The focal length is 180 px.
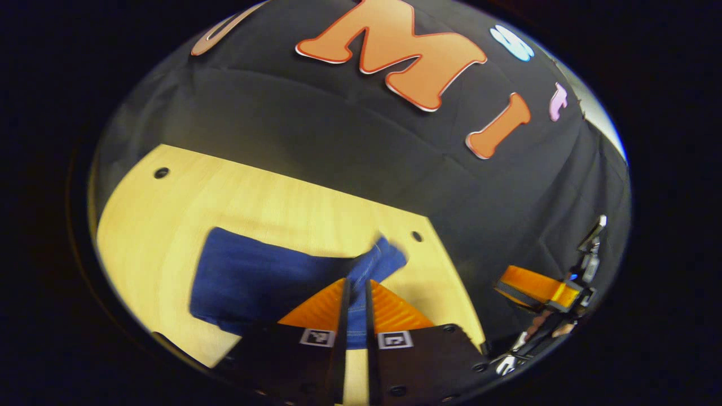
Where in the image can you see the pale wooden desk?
(186, 197)

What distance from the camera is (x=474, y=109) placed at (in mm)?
304

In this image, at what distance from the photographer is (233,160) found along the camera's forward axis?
16.60 inches

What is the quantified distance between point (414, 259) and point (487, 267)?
0.55 metres

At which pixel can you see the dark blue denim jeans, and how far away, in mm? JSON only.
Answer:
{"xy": [265, 279], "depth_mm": 254}

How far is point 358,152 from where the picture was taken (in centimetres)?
45.9

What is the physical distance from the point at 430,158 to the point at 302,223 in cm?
39.0

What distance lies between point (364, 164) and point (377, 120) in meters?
0.15

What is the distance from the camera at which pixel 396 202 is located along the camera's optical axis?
0.62 meters

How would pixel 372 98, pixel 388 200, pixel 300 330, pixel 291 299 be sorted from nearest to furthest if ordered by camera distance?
pixel 300 330 → pixel 291 299 → pixel 372 98 → pixel 388 200

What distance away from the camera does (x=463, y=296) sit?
0.64m

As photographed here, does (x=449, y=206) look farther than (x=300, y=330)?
Yes

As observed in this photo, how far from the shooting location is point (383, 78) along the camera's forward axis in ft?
0.94

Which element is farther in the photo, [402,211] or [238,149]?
[402,211]

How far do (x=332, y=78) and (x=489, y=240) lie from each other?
83.8 centimetres

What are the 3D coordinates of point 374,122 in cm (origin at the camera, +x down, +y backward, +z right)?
(-23.0, -38.6, 3.2)

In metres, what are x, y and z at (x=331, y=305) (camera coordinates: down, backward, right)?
(0.068, -0.096, -0.018)

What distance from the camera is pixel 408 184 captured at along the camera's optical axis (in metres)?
0.54

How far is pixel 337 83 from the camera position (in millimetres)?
292
